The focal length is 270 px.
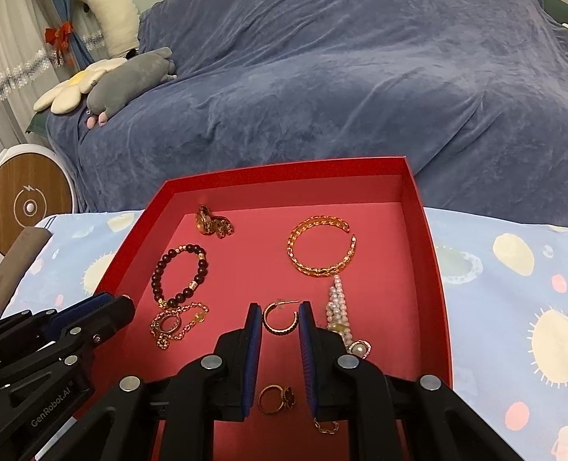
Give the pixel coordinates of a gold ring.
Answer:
(277, 399)

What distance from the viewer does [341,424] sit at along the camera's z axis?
123 mm

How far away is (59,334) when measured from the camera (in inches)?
4.28

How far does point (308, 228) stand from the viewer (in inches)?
9.31

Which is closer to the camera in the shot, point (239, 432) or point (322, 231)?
point (239, 432)

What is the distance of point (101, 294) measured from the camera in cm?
14.8

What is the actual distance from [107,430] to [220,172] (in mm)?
232

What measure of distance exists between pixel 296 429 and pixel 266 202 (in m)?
0.200

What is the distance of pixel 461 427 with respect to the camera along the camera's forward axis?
44mm

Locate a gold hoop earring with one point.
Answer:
[279, 317]

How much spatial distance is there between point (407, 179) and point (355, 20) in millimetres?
856

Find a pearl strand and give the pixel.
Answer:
[339,306]

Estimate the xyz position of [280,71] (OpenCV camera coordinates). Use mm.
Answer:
(-7, -440, 655)

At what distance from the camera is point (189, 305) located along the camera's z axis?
0.206 meters

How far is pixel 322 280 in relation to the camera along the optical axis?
199mm

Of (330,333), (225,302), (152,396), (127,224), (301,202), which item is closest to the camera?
(152,396)

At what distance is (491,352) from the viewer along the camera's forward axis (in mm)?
126

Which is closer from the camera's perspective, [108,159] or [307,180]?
[307,180]

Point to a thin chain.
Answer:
(326, 427)

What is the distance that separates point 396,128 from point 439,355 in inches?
21.60

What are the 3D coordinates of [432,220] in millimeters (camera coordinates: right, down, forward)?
(132, -10, 217)
